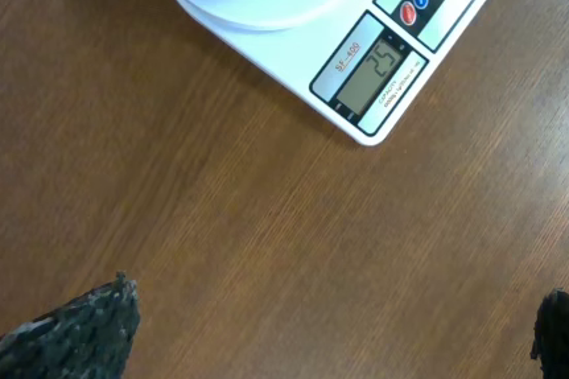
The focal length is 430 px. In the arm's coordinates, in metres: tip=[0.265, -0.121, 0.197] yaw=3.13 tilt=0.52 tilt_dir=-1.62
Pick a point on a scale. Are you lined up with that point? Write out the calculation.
Scale: pixel (382, 60)
Where the gripper would land: (335, 225)
Error right in the picture: about 0.031 m
Error up in the picture: about 0.113 m
Picture right, in the arm's axes = (cos(yaw), sin(yaw)) = (cos(3.13), sin(3.13)) = (-1.000, 0.012)
Picture up, in the arm's axes = (-sin(yaw), cos(yaw)) = (-0.012, -1.000)
Move = error right * picture right + error up * picture up = 0.031 * (-1.000, 0.012) + 0.113 * (-0.012, -1.000) = (-0.032, -0.113) m
Goal = tip + move = (0.265, -0.121) + (-0.032, -0.113) = (0.233, -0.234) m
Length of the move = sqrt((-0.032)^2 + (-0.113)^2) = 0.117 m
Lined up (within 0.02 m)? 0.117 >= 0.02, so no
